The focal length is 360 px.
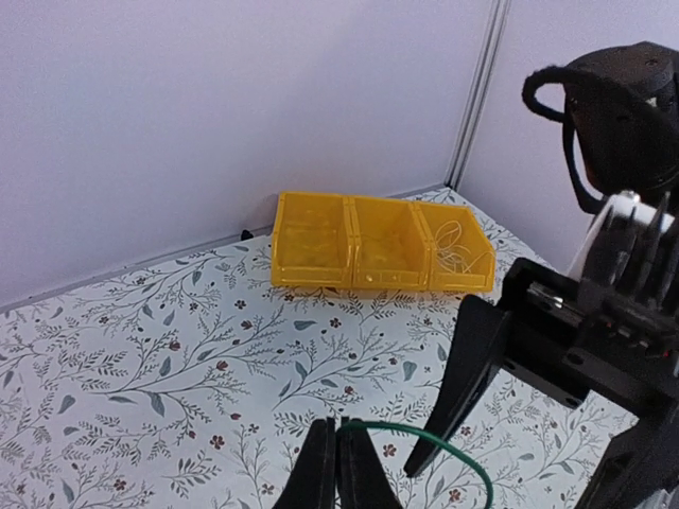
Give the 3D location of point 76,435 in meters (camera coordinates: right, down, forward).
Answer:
(-0.311, 0.223, 0.317)

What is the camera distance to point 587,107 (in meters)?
0.122

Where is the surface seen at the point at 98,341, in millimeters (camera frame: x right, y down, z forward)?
(-335, 130, 423)

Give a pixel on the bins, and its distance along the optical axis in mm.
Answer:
(377,242), 664 mm

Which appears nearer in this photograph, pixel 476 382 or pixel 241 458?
pixel 476 382

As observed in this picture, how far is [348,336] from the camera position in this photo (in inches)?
19.65

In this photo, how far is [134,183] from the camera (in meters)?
0.489

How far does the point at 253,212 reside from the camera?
654mm

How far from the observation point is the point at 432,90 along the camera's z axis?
0.709 meters

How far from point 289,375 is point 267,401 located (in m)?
0.045

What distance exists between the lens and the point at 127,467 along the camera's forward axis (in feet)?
1.010

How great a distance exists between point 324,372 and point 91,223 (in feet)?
1.380

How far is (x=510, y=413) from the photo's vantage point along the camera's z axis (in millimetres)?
420

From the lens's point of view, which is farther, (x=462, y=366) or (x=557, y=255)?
(x=557, y=255)

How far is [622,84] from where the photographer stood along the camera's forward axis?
0.352 ft

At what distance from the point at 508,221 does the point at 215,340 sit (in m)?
0.710

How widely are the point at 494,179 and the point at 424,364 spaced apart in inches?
21.54

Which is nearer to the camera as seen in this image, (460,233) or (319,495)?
(319,495)
